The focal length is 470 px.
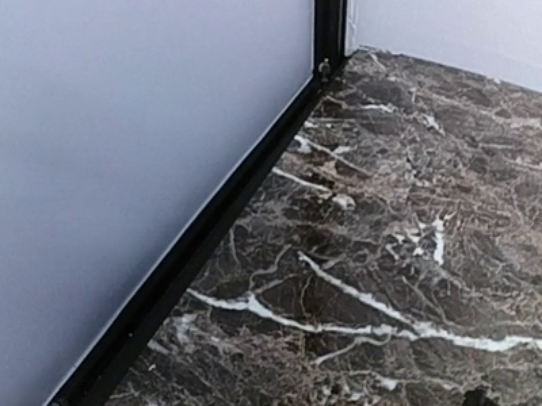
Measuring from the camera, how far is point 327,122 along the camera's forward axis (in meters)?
0.39

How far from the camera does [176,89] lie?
0.889ft

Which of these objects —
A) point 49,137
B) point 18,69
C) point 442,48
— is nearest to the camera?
point 18,69

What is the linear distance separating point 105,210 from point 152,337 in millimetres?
76

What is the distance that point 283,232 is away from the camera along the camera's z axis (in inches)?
11.92

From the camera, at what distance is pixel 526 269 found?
0.27 meters

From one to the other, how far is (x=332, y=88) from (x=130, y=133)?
9.40 inches

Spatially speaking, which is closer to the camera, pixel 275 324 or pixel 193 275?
pixel 275 324

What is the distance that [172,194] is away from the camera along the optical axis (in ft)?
0.97

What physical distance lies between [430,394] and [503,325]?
0.07 metres

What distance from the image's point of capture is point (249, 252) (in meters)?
0.29

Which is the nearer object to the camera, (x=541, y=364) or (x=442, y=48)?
(x=541, y=364)

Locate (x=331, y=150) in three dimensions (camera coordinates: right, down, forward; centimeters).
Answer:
(4.7, -4.1, 36.2)

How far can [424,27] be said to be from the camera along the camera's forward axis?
45.3 centimetres

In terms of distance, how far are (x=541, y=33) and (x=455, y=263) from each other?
0.28m

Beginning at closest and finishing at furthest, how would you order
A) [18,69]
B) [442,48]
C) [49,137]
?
[18,69]
[49,137]
[442,48]

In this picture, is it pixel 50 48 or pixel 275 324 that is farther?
pixel 275 324

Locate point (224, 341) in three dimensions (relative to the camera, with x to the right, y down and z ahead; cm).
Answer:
(-2.5, 7.6, 24.7)

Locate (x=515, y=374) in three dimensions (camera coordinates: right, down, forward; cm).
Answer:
(13.6, 9.5, 22.2)

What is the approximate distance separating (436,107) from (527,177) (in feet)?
0.36

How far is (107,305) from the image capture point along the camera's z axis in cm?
25.8

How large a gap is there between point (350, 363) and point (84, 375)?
0.482 ft

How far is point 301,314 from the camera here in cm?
25.8
